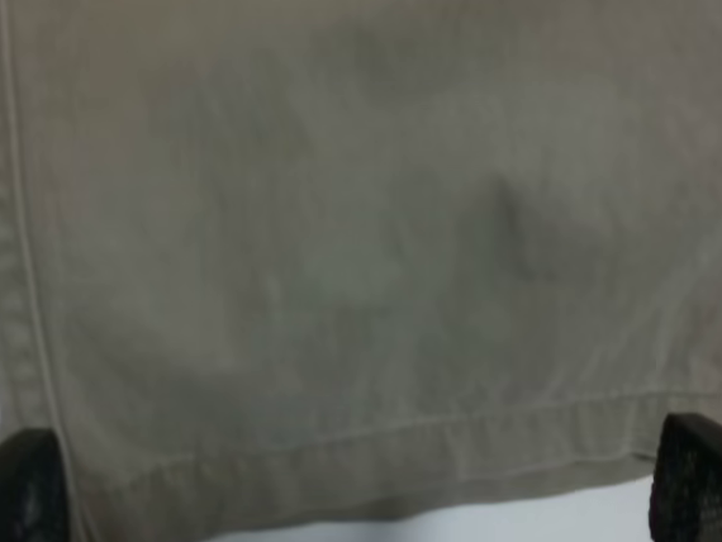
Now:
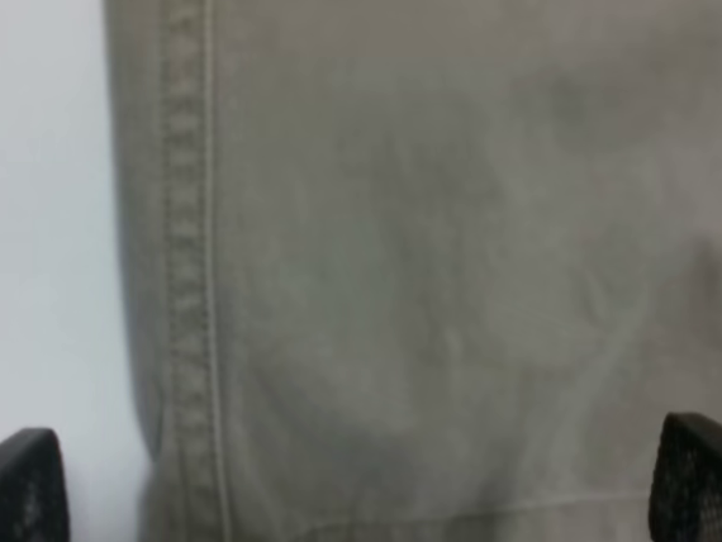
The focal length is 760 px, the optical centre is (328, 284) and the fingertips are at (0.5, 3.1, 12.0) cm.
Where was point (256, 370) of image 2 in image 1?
[80, 324]
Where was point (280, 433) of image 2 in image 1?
[112, 381]
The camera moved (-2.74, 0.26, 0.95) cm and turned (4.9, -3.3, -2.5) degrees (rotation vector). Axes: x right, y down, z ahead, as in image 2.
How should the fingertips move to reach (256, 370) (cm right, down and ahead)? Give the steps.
Same point in image 1: (80, 324)
Lens distortion: small
With the camera's turn undone = (80, 324) rotated by (-4.9, 3.3, 2.5) degrees = (123, 379)
Disparity in x = 123 - 256 = -133 px
Pixels from centre = 123 - 328 = -205 px
Depth = (focal length · move right - pixels from centre · move ahead) / disparity = (760 · (-2.74) - (-205) · 0.95) / (-133) = (-2082.4 - (-194.75)) / (-133) = -1887.65 / (-133) = 14.2 cm
Right of the camera = (x - centre x) · depth / focal length = (256 - 328) · 14.2 / 760 = -1.3 cm
Down from the camera = (y - centre y) · depth / focal length = (370 - 284) · 14.2 / 760 = 1.6 cm
From the fingertips = (right, down, depth) - fingertips = (-1.3, 1.6, 14.2) - (0.5, 3.1, 12.0) = (-1.8, -1.5, 2.2) cm
Would the fingertips close on that exact spot? no
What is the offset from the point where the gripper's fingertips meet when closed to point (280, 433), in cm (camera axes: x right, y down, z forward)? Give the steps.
Same point in image 1: (112, 381)
Lens distortion: small
With the camera's turn undone = (112, 381) rotated by (-4.9, 3.3, 2.5) degrees = (151, 437)
Disparity in x = 151 - 280 = -129 px
Pixels from centre = 151 - 328 = -177 px
Depth = (focal length · move right - pixels from centre · move ahead) / disparity = (760 · (-2.74) - (-177) · 0.95) / (-129) = (-2082.4 - (-168.15)) / (-129) = -1914.25 / (-129) = 14.8 cm
Right of the camera = (x - centre x) · depth / focal length = (280 - 328) · 14.8 / 760 = -0.9 cm
Down from the camera = (y - centre y) · depth / focal length = (433 - 284) · 14.8 / 760 = 2.9 cm
From the fingertips = (right, down, depth) - fingertips = (-0.9, 2.9, 14.8) - (0.5, 3.1, 12.0) = (-1.4, -0.2, 2.8) cm
Would the fingertips close on that exact spot? no
